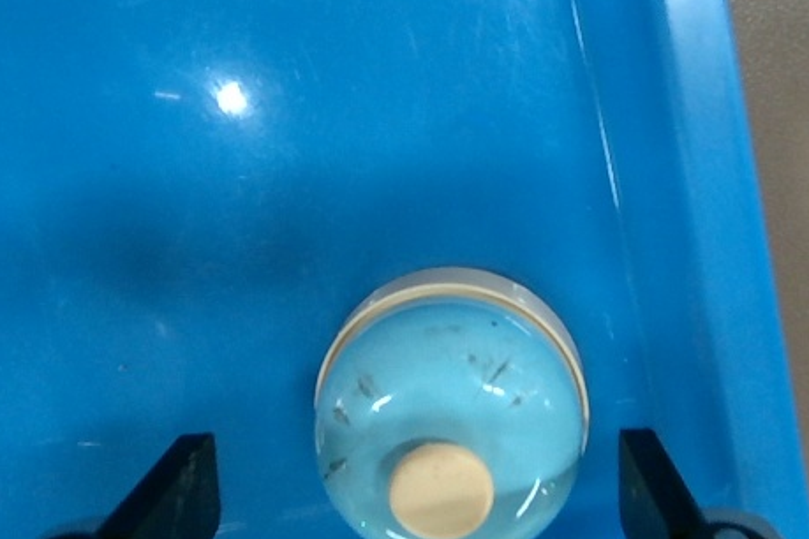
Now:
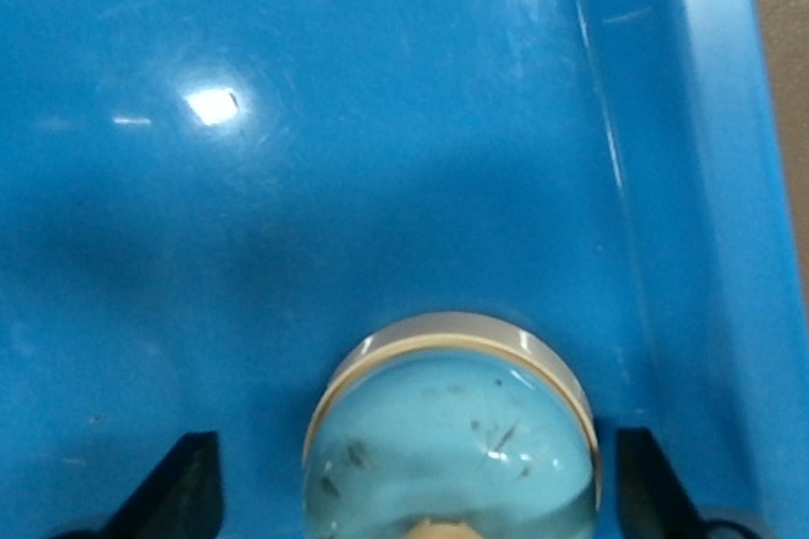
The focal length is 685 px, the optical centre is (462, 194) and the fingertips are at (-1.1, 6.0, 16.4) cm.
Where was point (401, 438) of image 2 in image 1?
[405, 370]
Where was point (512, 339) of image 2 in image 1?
[507, 289]
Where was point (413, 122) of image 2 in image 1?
[418, 97]
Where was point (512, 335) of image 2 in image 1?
[507, 287]
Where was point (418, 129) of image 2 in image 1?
[423, 103]
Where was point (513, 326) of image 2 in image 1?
[509, 280]
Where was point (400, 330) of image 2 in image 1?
[405, 282]
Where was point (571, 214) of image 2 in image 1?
[565, 182]
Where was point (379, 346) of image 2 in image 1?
[386, 295]
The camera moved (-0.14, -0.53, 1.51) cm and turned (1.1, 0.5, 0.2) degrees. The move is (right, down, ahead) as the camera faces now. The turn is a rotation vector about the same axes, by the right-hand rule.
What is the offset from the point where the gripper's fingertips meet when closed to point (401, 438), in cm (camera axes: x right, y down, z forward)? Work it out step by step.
In image 1: (405, 370)
Lens distortion: small
Corrected for the turn = (405, 370) rotated by (-1.1, -0.5, -0.2) degrees = (399, 384)
Parallax in y = 384 − 438 = -54 px
Pixels from centre = 384 − 194 = 190 px
Depth = (focal length × move down − pixels from centre × move ahead) / parallax = (685 × (-0.53) − 190 × 1.51) / (-54) = (-363.05 − 286.9) / (-54) = -649.95 / (-54) = 12.0 cm
Right of the camera = (x − centre x) × depth / focal length = (401 − 462) × 12.0 / 685 = -1.1 cm
Down from the camera = (y − centre y) × depth / focal length = (438 − 194) × 12.0 / 685 = 4.3 cm
Offset = (right, down, depth) − fingertips = (-1.1, 4.3, 12.0) − (-1.1, 6.0, 16.4) = (0.0, -1.7, -4.4) cm
Between the fingers? no
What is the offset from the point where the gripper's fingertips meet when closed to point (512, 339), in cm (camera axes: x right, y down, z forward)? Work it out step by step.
In image 1: (507, 289)
Lens distortion: small
Corrected for the turn = (507, 289) rotated by (-1.1, -0.5, -0.2) degrees = (501, 302)
Parallax in y = 302 − 339 = -37 px
Pixels from centre = 302 − 194 = 108 px
Depth = (focal length × move down − pixels from centre × move ahead) / parallax = (685 × (-0.53) − 108 × 1.51) / (-37) = (-363.05 − 163.08) / (-37) = -526.13 / (-37) = 14.2 cm
Right of the camera = (x − centre x) × depth / focal length = (512 − 462) × 14.2 / 685 = 1.0 cm
Down from the camera = (y − centre y) × depth / focal length = (339 − 194) × 14.2 / 685 = 3.0 cm
Offset = (right, down, depth) − fingertips = (1.0, 3.0, 14.2) − (-1.1, 6.0, 16.4) = (2.1, -3.0, -2.2) cm
Between the fingers? no
